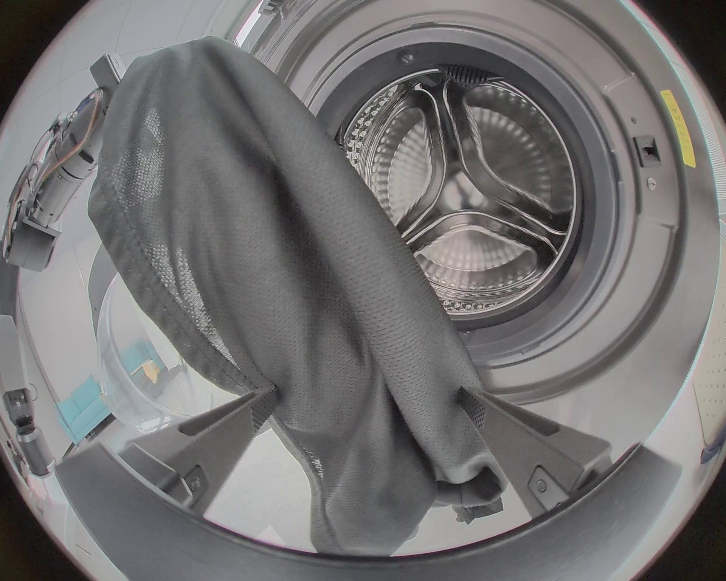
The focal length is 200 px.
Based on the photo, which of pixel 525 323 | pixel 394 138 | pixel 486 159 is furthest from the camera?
pixel 394 138

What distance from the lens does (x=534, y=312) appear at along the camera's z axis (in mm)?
150

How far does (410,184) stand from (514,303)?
0.345 metres

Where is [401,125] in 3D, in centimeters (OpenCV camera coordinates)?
(8.5, -37.2, 35.9)

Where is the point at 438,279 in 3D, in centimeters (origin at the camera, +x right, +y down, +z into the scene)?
(19.0, -2.5, 47.6)

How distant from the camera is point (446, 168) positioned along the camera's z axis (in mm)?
343

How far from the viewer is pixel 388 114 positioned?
0.345 meters

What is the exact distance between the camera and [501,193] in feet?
1.016

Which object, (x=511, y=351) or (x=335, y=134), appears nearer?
(x=511, y=351)

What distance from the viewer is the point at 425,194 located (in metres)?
0.398

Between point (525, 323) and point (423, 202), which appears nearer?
point (525, 323)

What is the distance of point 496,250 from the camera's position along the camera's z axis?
0.376 m

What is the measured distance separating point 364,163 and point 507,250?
390mm

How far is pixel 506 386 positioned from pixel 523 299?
10.0 cm

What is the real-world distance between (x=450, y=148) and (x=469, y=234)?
0.186 m

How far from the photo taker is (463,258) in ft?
1.401

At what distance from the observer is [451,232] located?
412 millimetres

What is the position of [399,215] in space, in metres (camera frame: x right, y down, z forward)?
(0.090, -0.186, 0.469)

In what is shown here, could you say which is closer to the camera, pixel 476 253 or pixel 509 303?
pixel 509 303

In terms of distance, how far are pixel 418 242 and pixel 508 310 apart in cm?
31.7

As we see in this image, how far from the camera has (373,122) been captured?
355 millimetres

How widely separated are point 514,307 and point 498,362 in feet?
0.218

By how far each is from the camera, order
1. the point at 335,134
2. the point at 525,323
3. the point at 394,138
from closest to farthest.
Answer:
the point at 525,323, the point at 335,134, the point at 394,138
